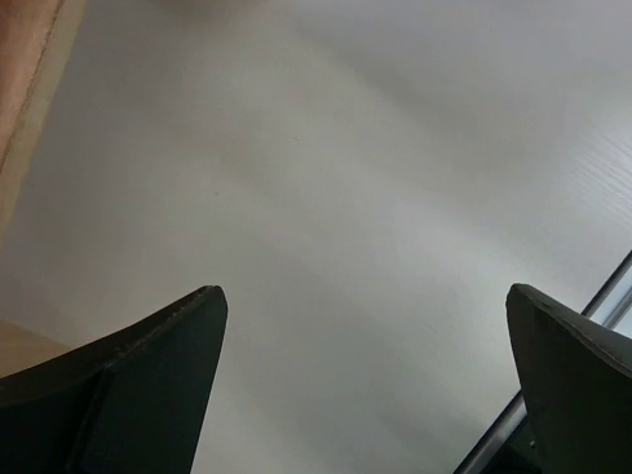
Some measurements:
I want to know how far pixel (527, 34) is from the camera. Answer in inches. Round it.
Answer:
Maybe 16 inches.
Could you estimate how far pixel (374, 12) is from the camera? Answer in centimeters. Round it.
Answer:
Roughly 44 centimeters.
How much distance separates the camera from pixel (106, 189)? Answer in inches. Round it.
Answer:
I'd estimate 19 inches.
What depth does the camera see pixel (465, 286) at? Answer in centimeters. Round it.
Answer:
40 centimeters, roughly.
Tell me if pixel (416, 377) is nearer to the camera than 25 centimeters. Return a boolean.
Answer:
False
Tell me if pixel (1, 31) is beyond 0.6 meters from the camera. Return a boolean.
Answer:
False
